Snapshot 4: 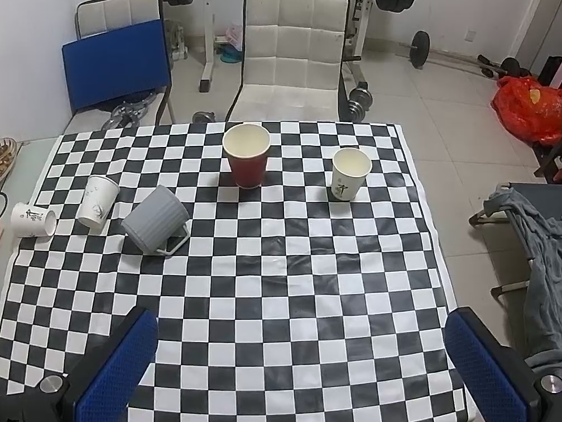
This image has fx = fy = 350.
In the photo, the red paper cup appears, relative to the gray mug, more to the right.
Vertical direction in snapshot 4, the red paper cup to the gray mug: down.
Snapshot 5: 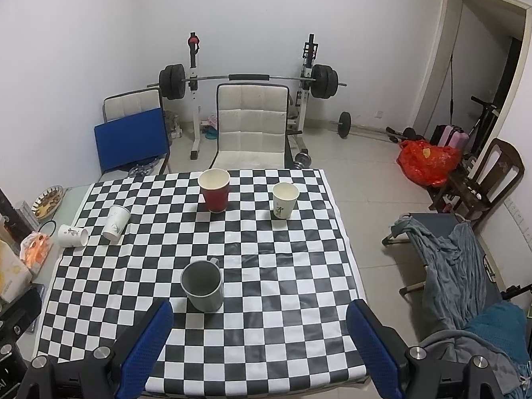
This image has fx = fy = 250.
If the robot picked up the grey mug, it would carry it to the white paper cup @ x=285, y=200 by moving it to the right in the frame.
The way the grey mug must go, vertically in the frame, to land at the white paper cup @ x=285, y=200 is up.
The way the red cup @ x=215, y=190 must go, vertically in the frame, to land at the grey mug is down.
